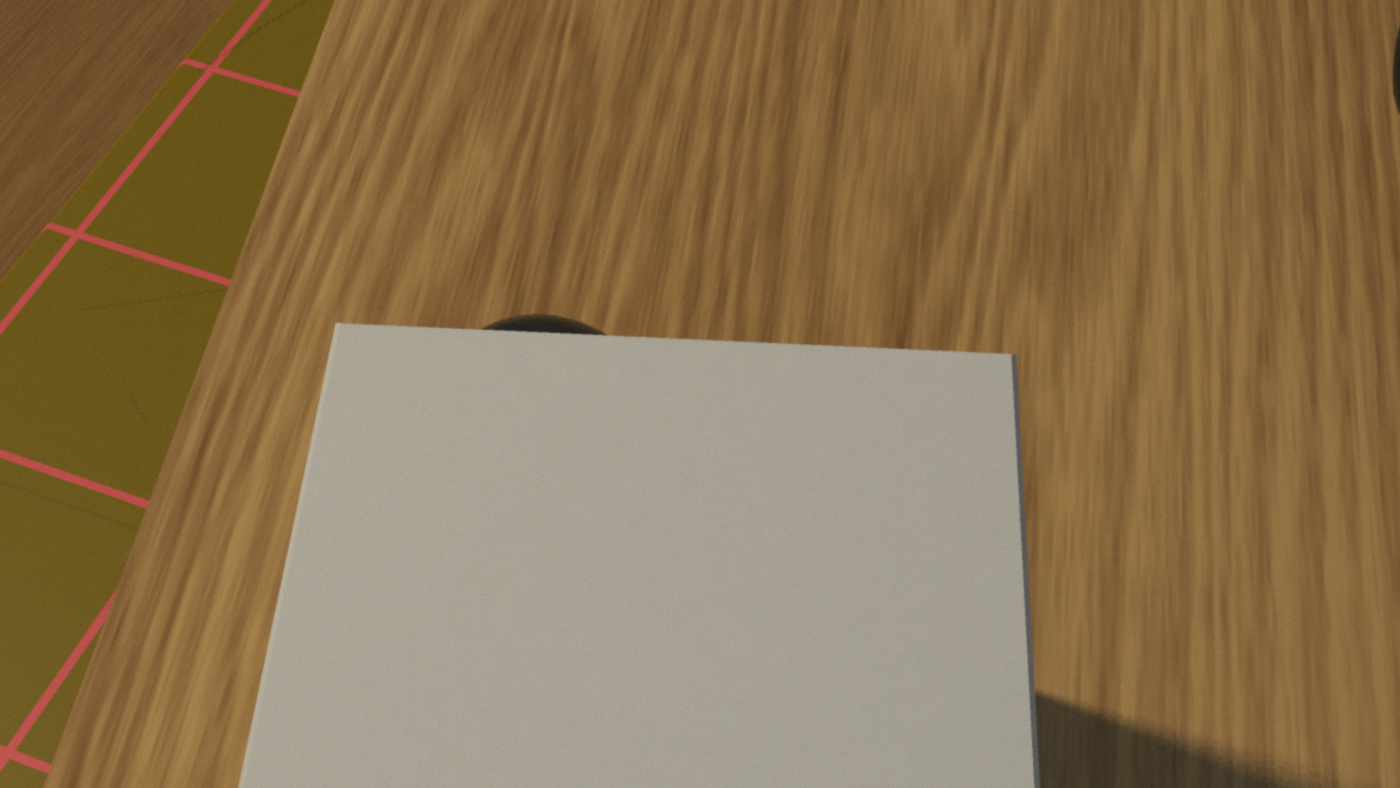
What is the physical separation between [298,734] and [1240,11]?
287mm

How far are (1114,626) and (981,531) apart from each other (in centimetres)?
9.3

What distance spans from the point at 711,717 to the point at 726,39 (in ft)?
0.738

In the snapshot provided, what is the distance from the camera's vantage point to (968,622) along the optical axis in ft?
0.896

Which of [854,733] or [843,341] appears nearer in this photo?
[854,733]

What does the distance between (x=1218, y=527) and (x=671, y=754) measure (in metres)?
0.152

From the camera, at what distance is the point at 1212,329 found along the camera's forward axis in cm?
40.9

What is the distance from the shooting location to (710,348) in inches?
11.86

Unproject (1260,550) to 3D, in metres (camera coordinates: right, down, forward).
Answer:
(0.095, 0.026, 0.377)

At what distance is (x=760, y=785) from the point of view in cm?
25.8

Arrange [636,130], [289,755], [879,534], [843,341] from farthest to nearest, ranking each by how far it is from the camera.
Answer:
1. [636,130]
2. [843,341]
3. [879,534]
4. [289,755]

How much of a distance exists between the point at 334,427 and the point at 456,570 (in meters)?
0.029

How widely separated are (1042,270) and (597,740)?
185 millimetres

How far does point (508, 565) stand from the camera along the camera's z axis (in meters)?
0.278

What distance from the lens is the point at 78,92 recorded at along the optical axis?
1620 millimetres

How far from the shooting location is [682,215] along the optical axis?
426 millimetres

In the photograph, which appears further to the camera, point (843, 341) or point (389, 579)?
point (843, 341)

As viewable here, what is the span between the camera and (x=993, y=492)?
11.26 inches

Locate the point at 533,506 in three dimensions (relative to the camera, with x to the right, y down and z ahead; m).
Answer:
(-0.021, 0.014, 0.284)

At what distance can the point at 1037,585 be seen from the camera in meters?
0.371

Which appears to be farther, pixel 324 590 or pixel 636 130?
pixel 636 130

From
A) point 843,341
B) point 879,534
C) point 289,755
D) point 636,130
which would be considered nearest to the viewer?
point 289,755

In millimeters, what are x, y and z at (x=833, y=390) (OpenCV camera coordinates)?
(18, 0, 297)
